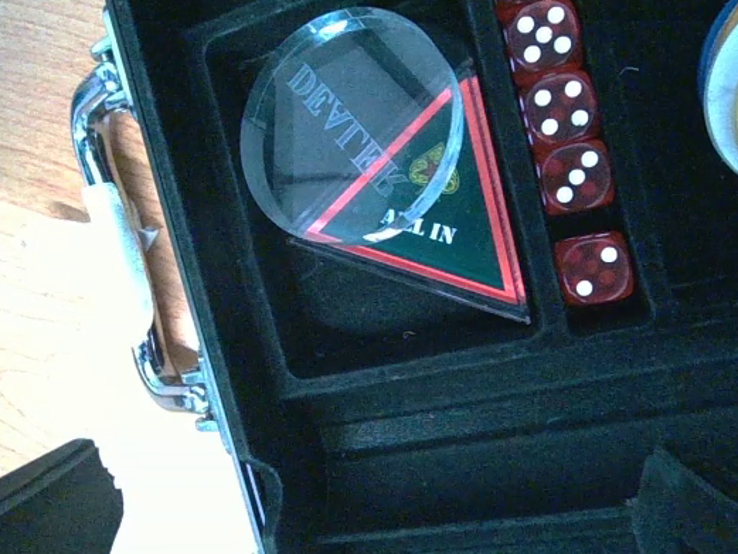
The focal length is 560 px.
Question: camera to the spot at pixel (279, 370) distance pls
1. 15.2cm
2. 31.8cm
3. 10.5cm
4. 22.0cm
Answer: 1

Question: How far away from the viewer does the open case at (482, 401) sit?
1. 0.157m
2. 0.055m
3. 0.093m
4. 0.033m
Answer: 1

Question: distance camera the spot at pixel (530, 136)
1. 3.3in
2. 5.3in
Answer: 2

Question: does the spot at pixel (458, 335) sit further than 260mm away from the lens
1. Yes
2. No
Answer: 2

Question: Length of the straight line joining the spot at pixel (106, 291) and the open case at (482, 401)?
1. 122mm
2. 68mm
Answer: 1

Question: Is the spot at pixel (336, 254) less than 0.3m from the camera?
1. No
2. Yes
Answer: 2

